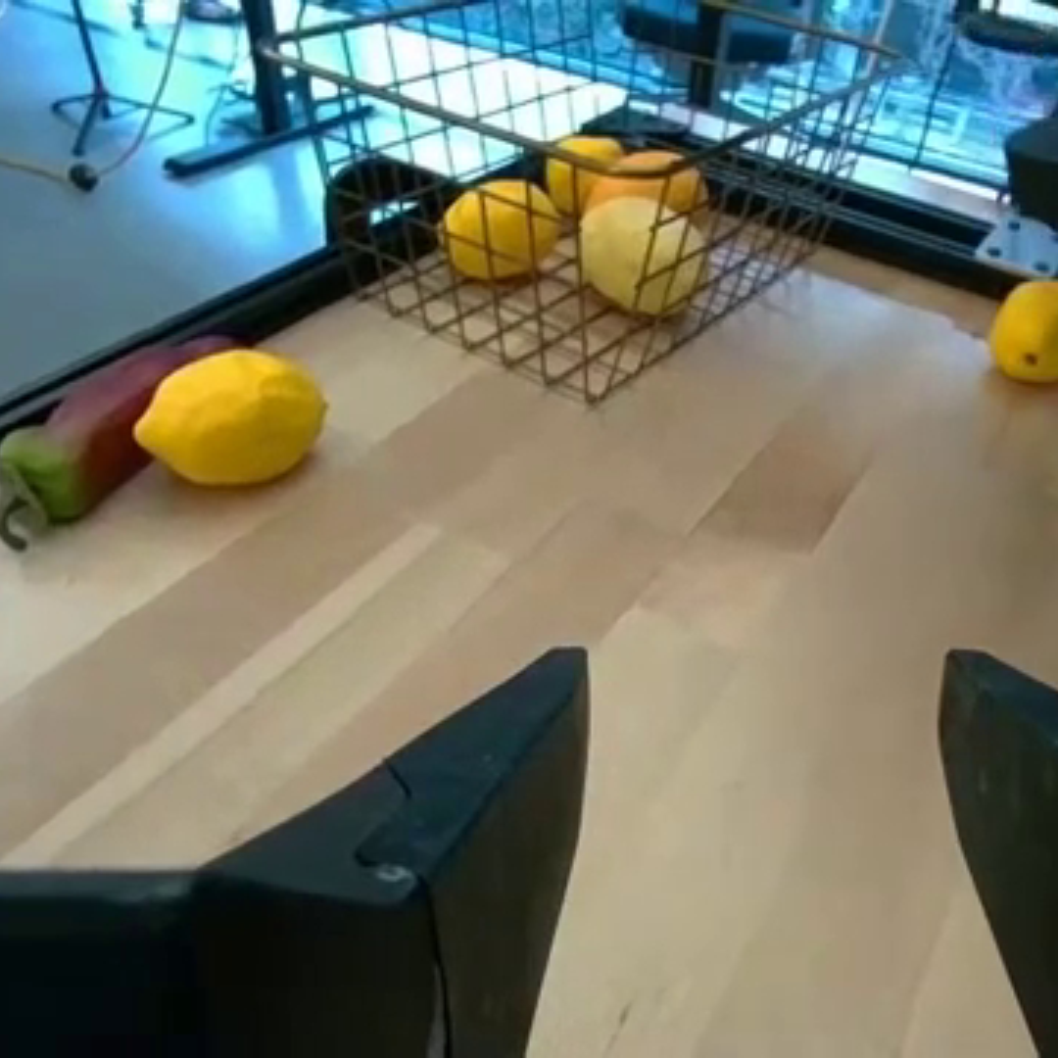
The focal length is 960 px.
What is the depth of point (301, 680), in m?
0.31
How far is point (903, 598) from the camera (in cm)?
37.5
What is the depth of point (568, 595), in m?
0.35
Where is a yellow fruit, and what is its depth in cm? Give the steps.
Pixel: (227, 427)
Edge pixels: (196, 482), (270, 355)
Size in the image = √((270 - 196)² + (482 - 355)²) = 147 px
Real size ≈ 5.6 cm
Distance from the camera = focal length · real size / size in the image = 960 · 5.6 / 147 = 36.6 cm
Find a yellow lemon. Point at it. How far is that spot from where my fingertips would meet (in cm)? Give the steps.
Where the fingertips would meet: at (764, 705), depth ≈ 11.0 cm
Yellow lemon: at (1041, 321), depth ≈ 48.9 cm
Forward = object depth - fingertip depth = 48.9 - 11.0 = 37.9 cm
Right of the fingertips ≈ 17.8 cm
Down from the fingertips ≈ -13.1 cm
Total distance = √(forward² + right² + down²) = √(37.9² + 17.8² + (-13.1)²) = 43.9 cm
